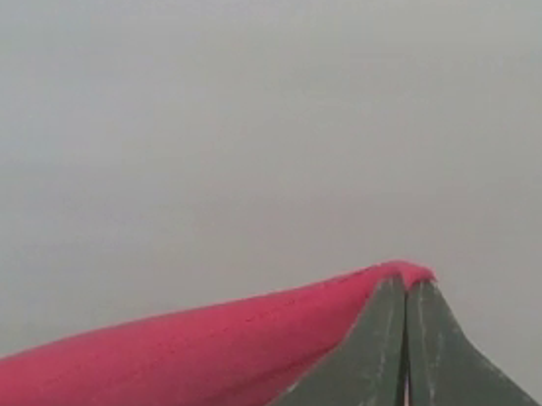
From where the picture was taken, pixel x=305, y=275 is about 82.2 cm away.
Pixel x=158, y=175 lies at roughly 83.8 cm from the camera.
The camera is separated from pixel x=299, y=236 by 80.3 cm.
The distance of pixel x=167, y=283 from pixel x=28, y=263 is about 18.5 cm.
